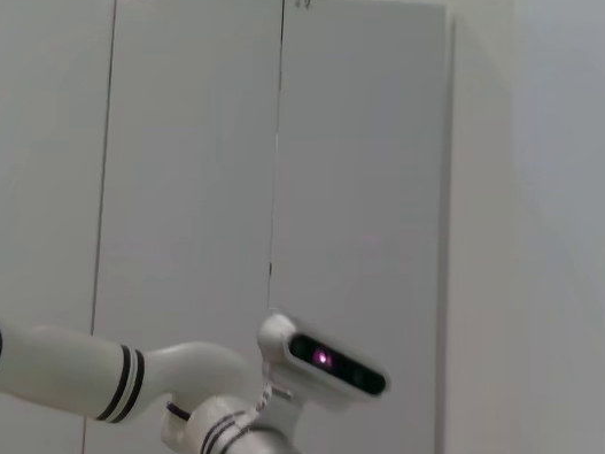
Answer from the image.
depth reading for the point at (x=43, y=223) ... 1.38 m
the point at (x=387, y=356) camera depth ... 1.38 m
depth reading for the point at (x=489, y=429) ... 1.11 m
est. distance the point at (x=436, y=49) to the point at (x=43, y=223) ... 0.86 m
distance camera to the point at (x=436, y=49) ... 1.42 m
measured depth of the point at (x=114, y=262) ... 1.38 m
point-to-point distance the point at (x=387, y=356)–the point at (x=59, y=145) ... 0.77 m
